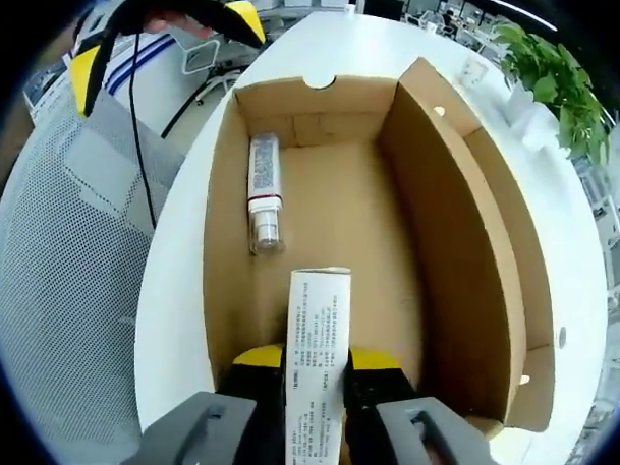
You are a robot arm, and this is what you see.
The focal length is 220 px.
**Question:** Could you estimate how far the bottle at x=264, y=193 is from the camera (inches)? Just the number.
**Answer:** 7

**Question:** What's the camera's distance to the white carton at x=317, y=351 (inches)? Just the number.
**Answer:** 3

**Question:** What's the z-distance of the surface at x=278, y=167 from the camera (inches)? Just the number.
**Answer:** 7

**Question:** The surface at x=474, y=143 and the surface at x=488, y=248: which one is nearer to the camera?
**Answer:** surface at x=488, y=248

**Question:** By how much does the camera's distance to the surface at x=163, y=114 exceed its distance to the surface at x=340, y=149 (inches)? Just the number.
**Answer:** 42

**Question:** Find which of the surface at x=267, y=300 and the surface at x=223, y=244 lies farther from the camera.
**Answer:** surface at x=267, y=300

